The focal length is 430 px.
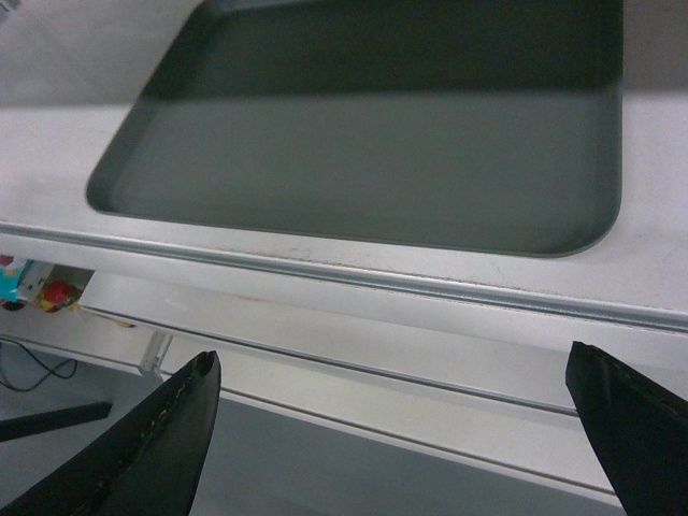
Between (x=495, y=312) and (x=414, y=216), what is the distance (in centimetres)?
7.4

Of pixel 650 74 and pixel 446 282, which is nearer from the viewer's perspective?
pixel 446 282

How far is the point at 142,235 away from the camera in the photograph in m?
0.318

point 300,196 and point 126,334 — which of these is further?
point 126,334

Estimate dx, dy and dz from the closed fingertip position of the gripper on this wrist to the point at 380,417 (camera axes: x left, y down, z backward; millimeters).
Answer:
(-38, 222, -598)

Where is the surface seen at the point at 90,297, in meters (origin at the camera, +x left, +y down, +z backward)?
(0.445, 0.051, -0.734)

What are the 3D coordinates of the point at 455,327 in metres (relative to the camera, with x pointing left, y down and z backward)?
(-0.059, 0.034, -0.244)

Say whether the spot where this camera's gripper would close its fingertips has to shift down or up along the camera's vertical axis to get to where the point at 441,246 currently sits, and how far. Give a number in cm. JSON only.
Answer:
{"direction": "up", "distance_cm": 3.5}

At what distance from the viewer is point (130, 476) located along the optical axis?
0.217 ft

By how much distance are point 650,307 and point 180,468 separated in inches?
8.39

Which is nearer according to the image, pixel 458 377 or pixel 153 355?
pixel 458 377

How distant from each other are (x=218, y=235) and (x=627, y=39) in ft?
1.009

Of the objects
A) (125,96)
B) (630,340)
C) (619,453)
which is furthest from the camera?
(125,96)

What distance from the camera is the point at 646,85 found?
267 mm

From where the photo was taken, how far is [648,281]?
0.209m

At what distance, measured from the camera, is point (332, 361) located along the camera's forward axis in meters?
0.550

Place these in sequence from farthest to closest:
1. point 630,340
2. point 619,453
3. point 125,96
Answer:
point 125,96 > point 630,340 > point 619,453

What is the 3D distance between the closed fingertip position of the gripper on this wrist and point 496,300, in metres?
0.147

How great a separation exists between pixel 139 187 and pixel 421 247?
239mm

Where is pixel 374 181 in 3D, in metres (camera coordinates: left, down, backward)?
(-0.015, -0.056, -0.281)

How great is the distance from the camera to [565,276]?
220mm

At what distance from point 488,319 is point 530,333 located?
0.074ft

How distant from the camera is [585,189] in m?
0.236

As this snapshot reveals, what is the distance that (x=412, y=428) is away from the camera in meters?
0.686

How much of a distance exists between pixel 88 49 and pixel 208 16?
178mm

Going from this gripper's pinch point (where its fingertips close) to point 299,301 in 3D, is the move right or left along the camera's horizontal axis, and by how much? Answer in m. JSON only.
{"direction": "left", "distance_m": 0.043}

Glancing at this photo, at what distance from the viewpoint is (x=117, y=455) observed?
0.221 feet
